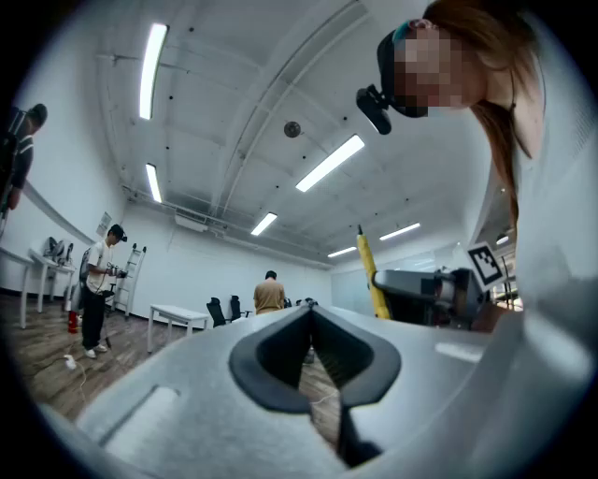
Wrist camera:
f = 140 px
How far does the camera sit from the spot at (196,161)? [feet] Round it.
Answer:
about 7 ft
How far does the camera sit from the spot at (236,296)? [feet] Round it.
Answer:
about 11 ft
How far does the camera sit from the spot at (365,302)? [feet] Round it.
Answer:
about 14 ft
